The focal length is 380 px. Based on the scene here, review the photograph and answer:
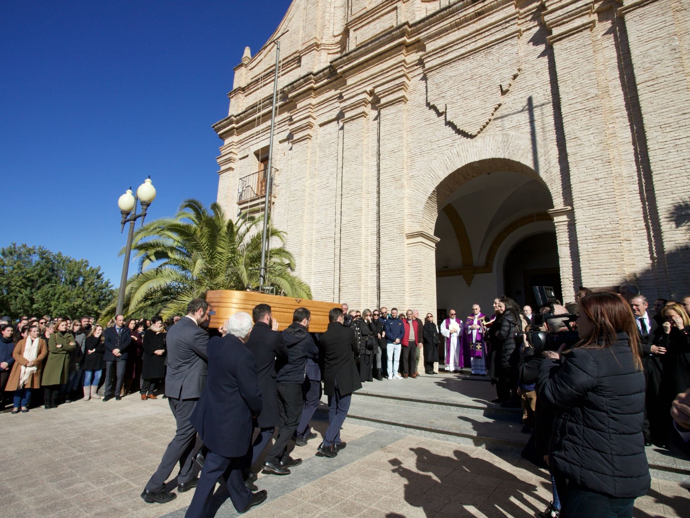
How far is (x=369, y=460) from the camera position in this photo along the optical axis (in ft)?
14.4

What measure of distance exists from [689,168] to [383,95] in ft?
27.1

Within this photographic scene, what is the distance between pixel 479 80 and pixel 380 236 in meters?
5.20

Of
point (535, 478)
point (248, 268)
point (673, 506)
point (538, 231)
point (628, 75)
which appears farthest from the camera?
point (538, 231)

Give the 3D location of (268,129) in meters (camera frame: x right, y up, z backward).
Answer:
(-3.27, 5.52, -16.32)

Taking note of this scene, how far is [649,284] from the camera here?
737 cm

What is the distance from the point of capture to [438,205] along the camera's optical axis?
11630 mm

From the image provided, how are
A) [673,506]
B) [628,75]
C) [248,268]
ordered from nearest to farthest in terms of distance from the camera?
[673,506] < [628,75] < [248,268]

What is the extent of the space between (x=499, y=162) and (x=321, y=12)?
10944 mm

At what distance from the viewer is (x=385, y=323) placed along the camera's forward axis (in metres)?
9.35

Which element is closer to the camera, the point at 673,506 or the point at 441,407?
the point at 673,506

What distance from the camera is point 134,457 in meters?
4.62

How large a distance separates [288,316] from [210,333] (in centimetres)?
162

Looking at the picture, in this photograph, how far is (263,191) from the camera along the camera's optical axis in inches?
621

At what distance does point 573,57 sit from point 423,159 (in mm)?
4339

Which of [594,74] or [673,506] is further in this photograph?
[594,74]

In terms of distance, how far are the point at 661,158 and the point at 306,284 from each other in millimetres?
9748

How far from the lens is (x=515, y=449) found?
4.46 metres

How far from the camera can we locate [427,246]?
437 inches

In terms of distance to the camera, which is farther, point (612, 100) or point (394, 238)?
point (394, 238)

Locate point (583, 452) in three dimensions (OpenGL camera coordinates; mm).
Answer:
(1211, -982, -1888)

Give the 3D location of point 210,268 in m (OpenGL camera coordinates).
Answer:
(-3.81, -0.27, -10.83)

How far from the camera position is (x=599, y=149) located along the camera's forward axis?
8265 mm
